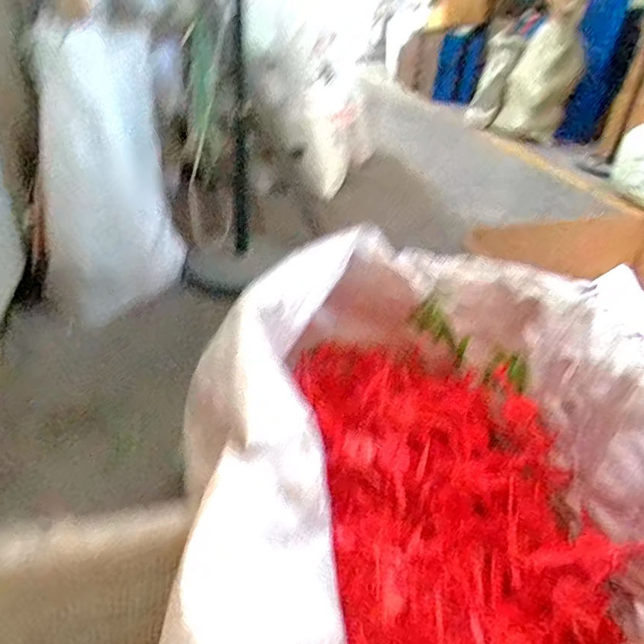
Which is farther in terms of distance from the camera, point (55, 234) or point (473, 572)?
point (55, 234)

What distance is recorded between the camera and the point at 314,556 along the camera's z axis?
42.9 cm

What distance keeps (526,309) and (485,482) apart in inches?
9.95

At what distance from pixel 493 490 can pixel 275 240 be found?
32.71 inches

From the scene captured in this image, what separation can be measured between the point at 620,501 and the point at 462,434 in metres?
0.227

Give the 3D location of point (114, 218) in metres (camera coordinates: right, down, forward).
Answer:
(-0.466, -0.233, 1.115)

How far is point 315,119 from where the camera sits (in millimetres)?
1863

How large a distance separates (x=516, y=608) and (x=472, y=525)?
109 millimetres

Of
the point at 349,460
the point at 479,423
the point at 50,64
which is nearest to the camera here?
the point at 349,460

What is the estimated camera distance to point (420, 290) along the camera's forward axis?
767mm

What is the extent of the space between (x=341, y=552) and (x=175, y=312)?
32.50 inches

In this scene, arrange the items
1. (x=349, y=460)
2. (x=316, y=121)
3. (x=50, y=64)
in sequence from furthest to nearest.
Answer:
(x=316, y=121)
(x=50, y=64)
(x=349, y=460)

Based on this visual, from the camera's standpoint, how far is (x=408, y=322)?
2.550 ft

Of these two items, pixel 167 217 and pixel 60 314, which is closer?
pixel 60 314

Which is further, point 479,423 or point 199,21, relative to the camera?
point 199,21

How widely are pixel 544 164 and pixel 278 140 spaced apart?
1.834 meters

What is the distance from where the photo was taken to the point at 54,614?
48.5cm

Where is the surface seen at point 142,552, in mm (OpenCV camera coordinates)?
(-170, 217, 475)

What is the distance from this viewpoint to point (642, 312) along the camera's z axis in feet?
3.314

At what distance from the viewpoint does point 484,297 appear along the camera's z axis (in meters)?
0.742

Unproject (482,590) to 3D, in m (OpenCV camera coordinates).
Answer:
(0.176, 0.293, 0.548)

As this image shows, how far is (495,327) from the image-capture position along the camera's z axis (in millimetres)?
765

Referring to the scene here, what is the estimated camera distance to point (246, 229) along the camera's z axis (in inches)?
50.60
